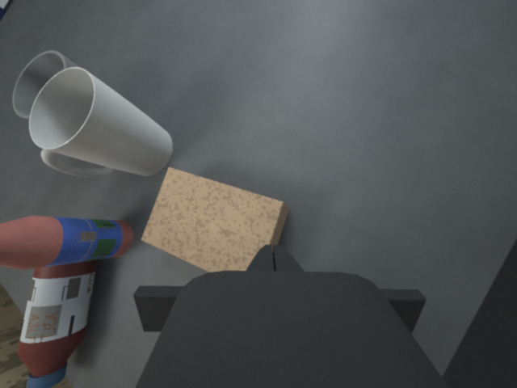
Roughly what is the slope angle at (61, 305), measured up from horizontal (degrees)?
59 deg

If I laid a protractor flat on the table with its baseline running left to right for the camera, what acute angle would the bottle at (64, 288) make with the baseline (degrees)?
89 deg

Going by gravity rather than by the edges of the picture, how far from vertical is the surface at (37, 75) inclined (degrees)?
1 deg

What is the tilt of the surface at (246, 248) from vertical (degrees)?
90 deg

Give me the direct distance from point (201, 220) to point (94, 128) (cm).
12 cm

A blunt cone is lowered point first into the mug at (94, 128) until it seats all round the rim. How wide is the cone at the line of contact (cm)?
8 cm

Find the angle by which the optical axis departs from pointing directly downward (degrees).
18 deg

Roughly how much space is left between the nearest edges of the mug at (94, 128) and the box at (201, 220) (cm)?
4 cm

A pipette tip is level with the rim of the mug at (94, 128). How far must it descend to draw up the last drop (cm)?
10 cm

